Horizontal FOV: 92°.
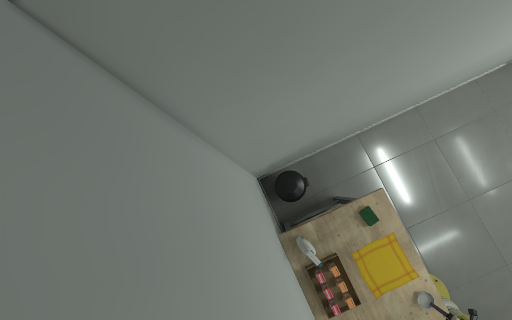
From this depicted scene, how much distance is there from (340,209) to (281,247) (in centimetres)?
39.1

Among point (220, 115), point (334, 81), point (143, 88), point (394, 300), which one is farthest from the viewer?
point (394, 300)

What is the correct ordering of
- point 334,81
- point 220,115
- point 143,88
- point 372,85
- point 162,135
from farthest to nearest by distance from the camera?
point 372,85 → point 334,81 → point 220,115 → point 162,135 → point 143,88

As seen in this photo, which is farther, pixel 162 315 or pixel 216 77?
pixel 216 77

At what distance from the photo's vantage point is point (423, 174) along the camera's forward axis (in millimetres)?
2251

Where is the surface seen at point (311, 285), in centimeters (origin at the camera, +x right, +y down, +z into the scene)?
(30.2, 68.2, 135.7)

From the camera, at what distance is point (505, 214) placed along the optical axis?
2.166 metres

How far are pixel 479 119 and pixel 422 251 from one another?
130.9cm

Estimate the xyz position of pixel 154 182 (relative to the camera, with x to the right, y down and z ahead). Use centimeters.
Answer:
(-8.6, 1.9, 21.1)

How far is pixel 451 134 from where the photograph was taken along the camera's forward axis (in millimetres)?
2276

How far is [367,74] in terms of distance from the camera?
59.7cm

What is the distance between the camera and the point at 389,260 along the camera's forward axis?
1.345 meters

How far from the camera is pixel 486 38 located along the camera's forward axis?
0.815 meters

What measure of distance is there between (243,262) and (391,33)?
1.469ft

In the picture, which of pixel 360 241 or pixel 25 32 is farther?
pixel 360 241

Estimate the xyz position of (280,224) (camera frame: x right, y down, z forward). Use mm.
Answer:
(224, 590, 2283)

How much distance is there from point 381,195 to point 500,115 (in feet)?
6.101

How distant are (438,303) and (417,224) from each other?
103.1 centimetres

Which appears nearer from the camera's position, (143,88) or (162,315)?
(162,315)

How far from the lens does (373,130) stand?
7.635 ft

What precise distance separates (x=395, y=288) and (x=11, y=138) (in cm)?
163.8

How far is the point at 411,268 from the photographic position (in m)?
1.333

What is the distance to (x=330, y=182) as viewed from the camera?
2.297 meters
